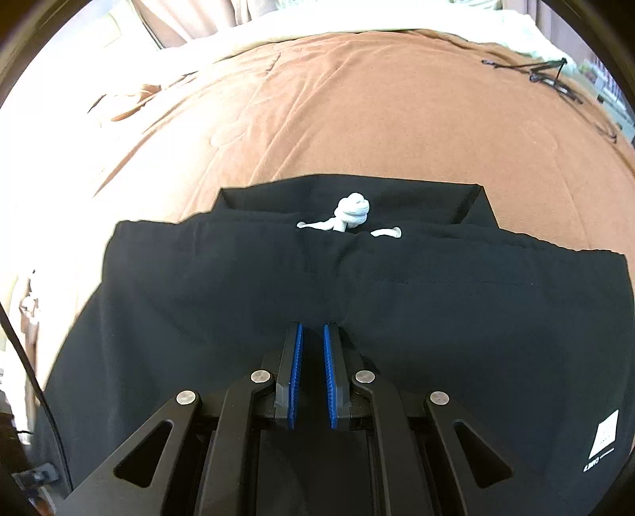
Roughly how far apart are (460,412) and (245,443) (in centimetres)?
6.6

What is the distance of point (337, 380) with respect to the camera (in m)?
0.082

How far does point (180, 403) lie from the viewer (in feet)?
0.214

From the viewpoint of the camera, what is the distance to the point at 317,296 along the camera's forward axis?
0.131m

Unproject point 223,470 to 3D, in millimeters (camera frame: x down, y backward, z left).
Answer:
(49, -42, 22)

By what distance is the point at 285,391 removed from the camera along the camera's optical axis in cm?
7.6

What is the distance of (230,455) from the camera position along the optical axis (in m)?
0.048

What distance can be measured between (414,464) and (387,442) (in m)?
0.010

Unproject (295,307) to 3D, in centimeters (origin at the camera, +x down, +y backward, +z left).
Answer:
(1.9, -13.1, 1.0)

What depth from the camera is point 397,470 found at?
0.141 ft

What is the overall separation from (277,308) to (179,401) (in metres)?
0.074

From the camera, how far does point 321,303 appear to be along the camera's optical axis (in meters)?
0.130

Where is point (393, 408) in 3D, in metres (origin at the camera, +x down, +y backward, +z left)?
(0.042, -0.065, -0.025)

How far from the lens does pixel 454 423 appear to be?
0.188ft

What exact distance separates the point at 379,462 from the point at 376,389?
29 mm

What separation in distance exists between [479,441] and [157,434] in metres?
0.100

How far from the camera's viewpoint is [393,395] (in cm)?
7.1
